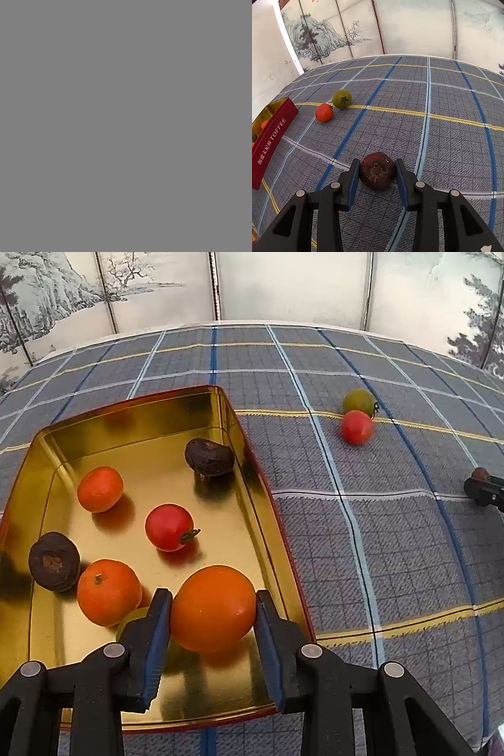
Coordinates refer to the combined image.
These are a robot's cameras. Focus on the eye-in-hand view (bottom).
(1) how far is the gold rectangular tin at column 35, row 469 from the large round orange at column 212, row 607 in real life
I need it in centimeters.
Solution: 20.7 cm.
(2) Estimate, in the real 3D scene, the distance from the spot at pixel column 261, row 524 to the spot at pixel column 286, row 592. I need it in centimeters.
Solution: 6.0 cm.
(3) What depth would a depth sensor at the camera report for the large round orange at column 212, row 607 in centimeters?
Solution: 9.8 cm.
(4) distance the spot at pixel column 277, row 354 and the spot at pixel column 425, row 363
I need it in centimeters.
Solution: 33.5 cm.
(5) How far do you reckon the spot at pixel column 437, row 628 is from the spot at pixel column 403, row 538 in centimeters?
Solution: 7.6 cm.
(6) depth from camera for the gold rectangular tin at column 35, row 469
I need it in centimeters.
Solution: 19.1 cm.
